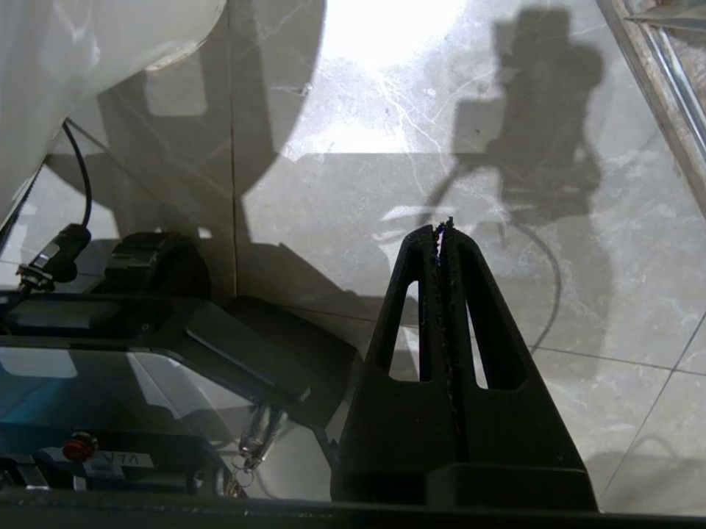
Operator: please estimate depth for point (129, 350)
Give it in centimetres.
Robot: 37.5 cm
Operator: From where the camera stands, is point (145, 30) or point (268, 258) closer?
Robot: point (145, 30)
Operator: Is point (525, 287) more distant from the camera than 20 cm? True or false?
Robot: true
